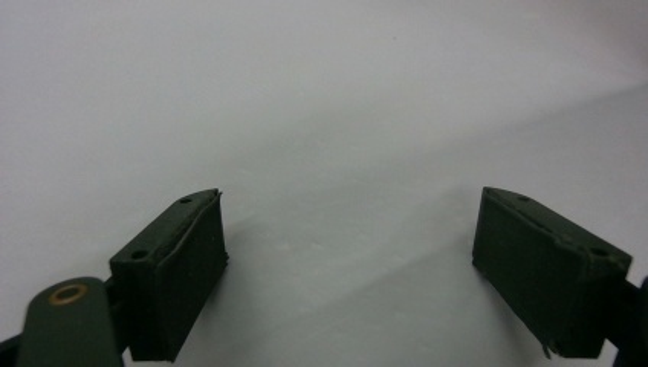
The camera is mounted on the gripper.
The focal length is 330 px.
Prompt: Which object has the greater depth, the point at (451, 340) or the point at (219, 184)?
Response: The point at (219, 184)

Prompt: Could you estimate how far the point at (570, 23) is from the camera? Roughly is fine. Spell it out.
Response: Six inches

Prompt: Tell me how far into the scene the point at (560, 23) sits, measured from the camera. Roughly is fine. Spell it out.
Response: Six inches

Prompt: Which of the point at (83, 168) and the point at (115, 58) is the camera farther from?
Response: The point at (115, 58)

